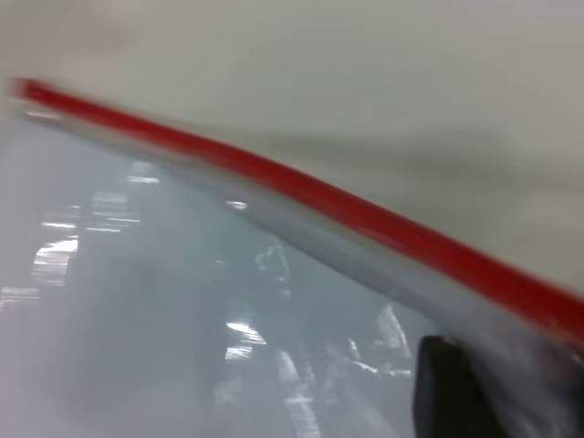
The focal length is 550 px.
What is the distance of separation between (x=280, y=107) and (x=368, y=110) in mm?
37

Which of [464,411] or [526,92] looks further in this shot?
[526,92]

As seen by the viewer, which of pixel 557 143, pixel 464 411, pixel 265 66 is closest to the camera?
pixel 464 411

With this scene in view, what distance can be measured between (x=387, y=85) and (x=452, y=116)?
28mm

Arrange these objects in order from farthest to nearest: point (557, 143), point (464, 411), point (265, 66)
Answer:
point (265, 66) > point (557, 143) > point (464, 411)

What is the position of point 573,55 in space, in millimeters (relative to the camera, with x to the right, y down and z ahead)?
(96, -56, 187)

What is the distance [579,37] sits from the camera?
0.188 meters

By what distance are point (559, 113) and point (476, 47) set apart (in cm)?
3.9

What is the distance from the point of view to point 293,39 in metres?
0.234

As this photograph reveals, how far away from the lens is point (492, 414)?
0.286 ft

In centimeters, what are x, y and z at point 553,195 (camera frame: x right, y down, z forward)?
(8.5, -0.9, 17.8)

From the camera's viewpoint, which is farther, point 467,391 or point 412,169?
point 412,169

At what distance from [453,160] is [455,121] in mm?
14

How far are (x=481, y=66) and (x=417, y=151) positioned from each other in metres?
0.038

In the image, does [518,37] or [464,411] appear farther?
[518,37]

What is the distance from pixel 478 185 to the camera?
0.616ft

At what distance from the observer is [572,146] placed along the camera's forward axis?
179 mm

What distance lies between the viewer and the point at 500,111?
192mm

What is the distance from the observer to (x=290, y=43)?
23.4 cm

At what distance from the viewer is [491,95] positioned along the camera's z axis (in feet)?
0.638

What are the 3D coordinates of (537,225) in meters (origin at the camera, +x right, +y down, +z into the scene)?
(0.079, 0.001, 0.177)

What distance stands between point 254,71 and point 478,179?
105 mm

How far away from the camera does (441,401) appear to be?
92 mm
